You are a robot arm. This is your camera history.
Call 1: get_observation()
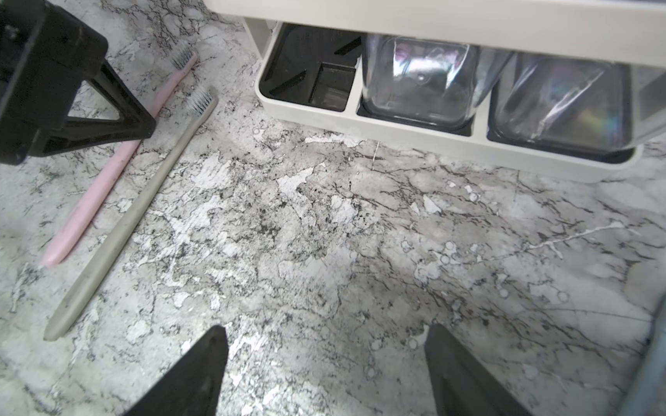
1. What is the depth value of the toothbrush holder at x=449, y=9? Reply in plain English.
About 8.6 centimetres.
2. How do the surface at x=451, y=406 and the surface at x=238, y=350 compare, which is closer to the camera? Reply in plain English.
The surface at x=451, y=406 sits closer.
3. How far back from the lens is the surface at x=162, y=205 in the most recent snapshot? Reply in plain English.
Maybe 18.6 centimetres.
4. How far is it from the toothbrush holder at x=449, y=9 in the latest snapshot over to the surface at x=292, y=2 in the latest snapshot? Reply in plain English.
Somewhere around 5.9 centimetres.
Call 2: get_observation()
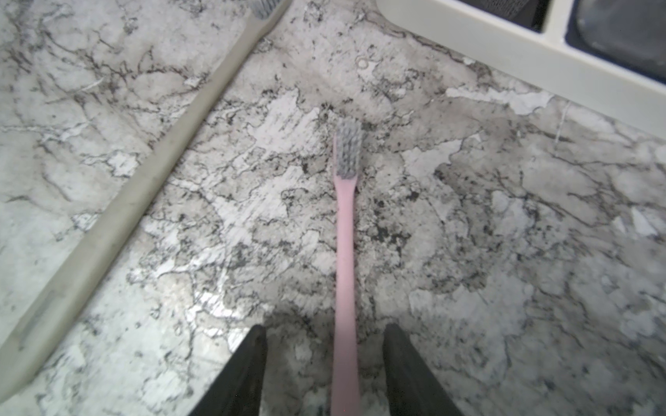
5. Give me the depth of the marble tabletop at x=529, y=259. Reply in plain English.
I'd estimate 10.1 centimetres.
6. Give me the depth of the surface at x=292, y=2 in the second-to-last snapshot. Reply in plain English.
Around 9.9 centimetres.
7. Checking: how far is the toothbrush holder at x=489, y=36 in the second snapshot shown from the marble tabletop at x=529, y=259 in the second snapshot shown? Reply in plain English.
About 8.1 centimetres apart.
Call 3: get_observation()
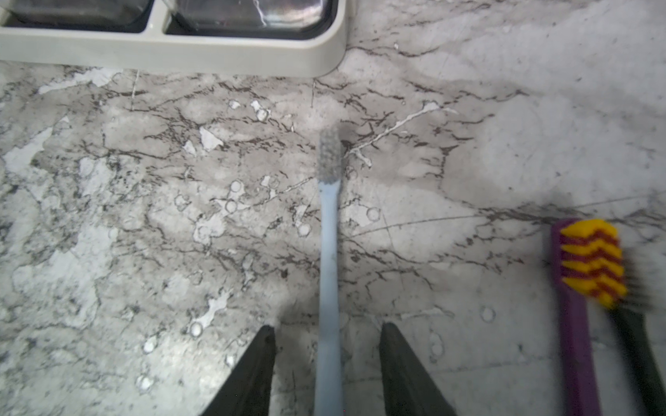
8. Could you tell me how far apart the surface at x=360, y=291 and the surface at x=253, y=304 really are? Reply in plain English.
Roughly 4.2 centimetres.
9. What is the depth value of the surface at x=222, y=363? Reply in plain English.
10.1 centimetres.
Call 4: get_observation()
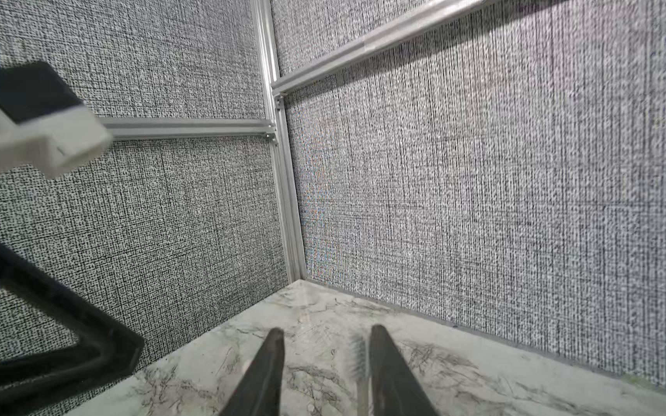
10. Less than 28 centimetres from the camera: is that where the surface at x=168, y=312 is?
no
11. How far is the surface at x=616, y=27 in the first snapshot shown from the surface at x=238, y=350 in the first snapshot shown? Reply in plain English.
About 20.6 centimetres, straight-line.
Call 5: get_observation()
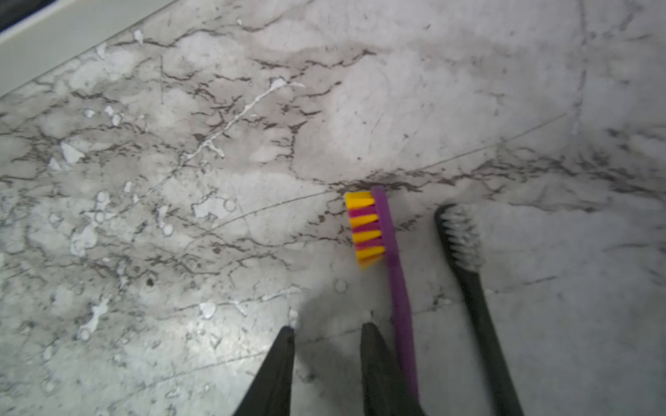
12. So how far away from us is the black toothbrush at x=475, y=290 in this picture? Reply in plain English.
Maybe 9.3 centimetres.
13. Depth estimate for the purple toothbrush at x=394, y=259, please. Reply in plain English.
9.3 centimetres or so.
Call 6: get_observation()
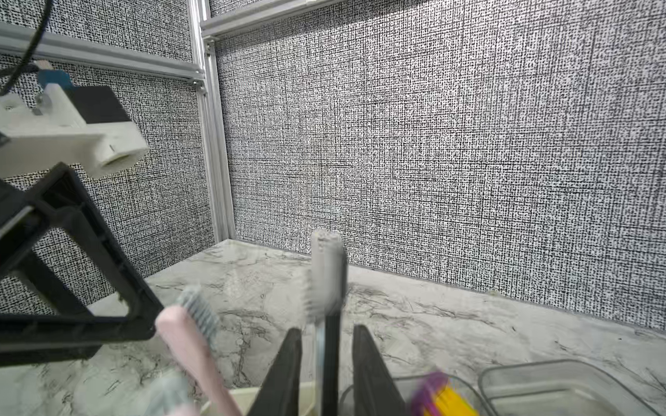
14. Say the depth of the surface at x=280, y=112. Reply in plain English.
Its depth is about 57.6 centimetres.
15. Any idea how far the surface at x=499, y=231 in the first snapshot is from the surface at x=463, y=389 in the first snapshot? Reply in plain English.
About 10.6 centimetres apart.
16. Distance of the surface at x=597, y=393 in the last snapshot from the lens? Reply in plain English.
The depth is 26.8 centimetres.
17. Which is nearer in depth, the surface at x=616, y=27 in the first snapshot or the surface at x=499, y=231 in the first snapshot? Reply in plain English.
The surface at x=616, y=27 in the first snapshot sits closer.
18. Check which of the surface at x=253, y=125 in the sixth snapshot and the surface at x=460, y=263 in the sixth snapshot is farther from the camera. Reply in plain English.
The surface at x=253, y=125 in the sixth snapshot lies farther out.
